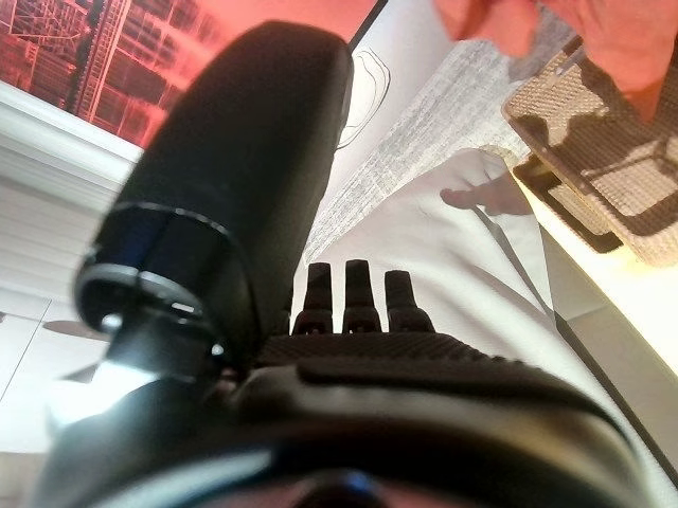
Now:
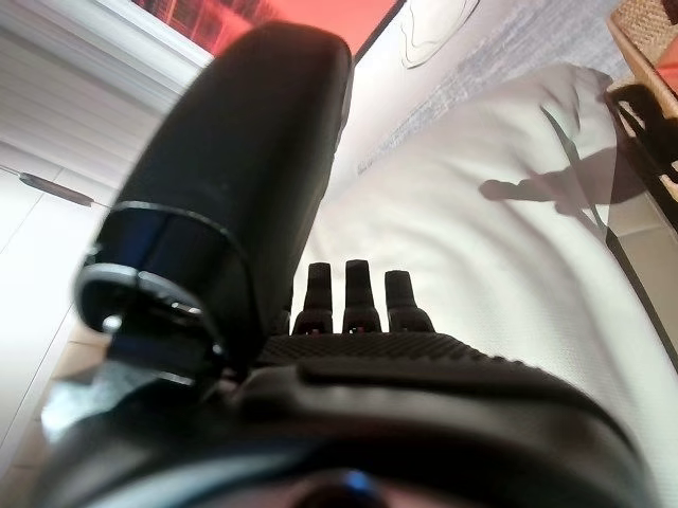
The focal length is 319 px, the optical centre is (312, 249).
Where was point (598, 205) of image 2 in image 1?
[539, 289]
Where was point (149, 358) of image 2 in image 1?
on the gripper
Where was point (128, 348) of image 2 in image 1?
on the gripper
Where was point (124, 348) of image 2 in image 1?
on the gripper
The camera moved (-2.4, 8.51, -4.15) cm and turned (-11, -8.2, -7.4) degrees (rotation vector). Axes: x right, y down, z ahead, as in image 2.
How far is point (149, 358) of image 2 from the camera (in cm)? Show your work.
Same point in image 1: it moves with the camera, so can't triangulate
Depth by eye ~ 5.5 cm
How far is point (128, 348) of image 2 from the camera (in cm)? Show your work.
Same point in image 1: it moves with the camera, so can't triangulate
Depth by eye ~ 5.5 cm
